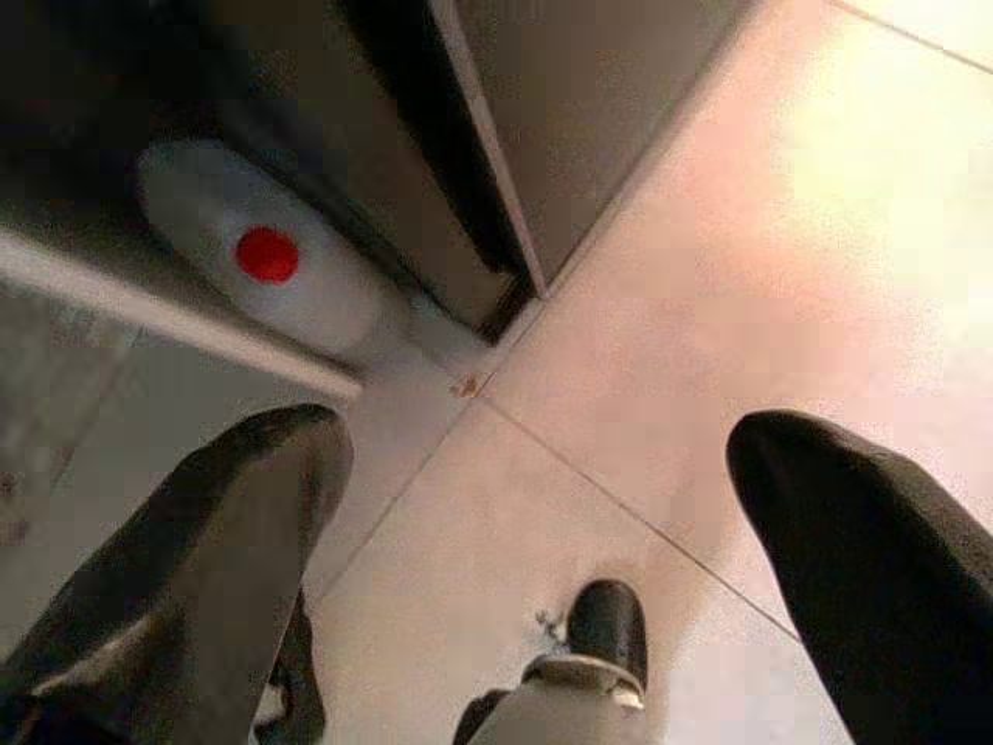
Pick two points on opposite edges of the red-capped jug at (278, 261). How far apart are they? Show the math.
True size ≈ 28.2 cm
Endpoints: (152, 148), (384, 355)
Apparent size = √((384 - 152)² + (355 - 148)²) = 311 px
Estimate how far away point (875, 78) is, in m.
0.642
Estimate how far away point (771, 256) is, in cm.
62.5
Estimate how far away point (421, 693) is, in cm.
61.7
